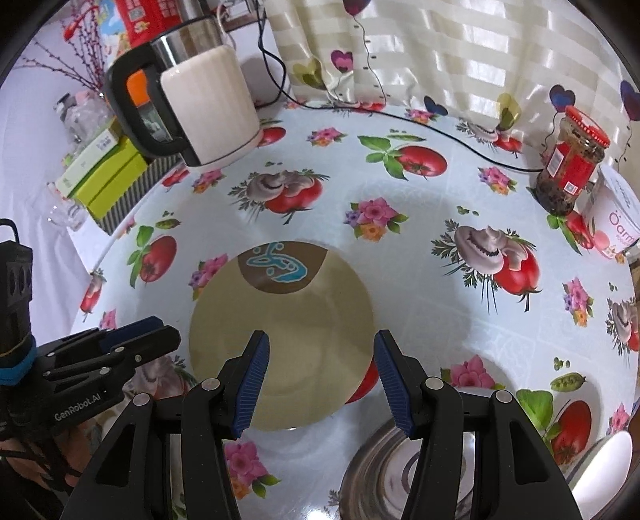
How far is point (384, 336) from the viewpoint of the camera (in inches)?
4.39

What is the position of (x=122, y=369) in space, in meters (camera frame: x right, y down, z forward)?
(-0.111, 0.055, 0.097)

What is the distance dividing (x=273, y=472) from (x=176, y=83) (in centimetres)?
41.0

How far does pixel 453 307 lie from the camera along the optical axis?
0.17m

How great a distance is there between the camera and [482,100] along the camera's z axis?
0.24 metres

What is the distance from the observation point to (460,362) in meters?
0.15

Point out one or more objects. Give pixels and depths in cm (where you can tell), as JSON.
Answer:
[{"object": "steel bowl", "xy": [384, 476], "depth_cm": 12.2}, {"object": "jar", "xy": [568, 164]}, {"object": "plate", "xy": [288, 340], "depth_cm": 17.8}, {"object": "table", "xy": [420, 248], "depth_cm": 20.3}, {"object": "white electric kettle", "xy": [208, 112], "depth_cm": 25.2}]

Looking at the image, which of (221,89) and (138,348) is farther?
(221,89)

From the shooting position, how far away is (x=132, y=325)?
150 mm

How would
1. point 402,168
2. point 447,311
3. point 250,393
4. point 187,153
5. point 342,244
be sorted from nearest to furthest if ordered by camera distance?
1. point 250,393
2. point 447,311
3. point 342,244
4. point 402,168
5. point 187,153

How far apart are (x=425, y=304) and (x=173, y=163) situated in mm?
472

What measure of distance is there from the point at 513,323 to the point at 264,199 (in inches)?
11.04

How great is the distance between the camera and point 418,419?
0.06m

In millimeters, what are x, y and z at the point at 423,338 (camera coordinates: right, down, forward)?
(77, 49, 167)

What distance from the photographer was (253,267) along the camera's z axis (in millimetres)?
203

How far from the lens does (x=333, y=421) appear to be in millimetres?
150

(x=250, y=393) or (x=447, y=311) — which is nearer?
(x=250, y=393)

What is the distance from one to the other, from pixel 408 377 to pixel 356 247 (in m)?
0.15
